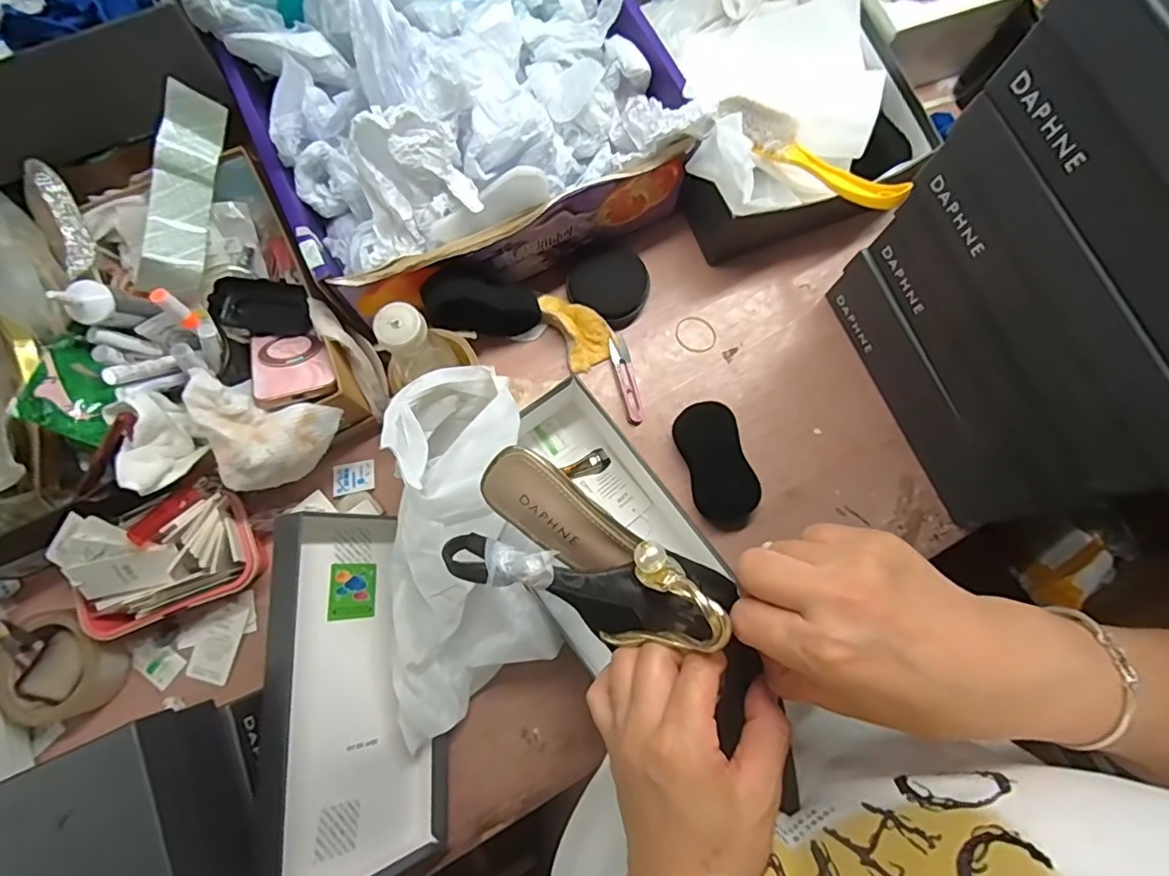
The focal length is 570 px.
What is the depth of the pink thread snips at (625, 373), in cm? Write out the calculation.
Edges: (613, 333), (639, 424)
Real span ≈ 10.8 cm
Apparent span = √((639 - 613)² + (424 - 333)²) = 95 px
Distance = focal length × real span / apparent span = 570 × 10.8 / 95 = 64.8 cm
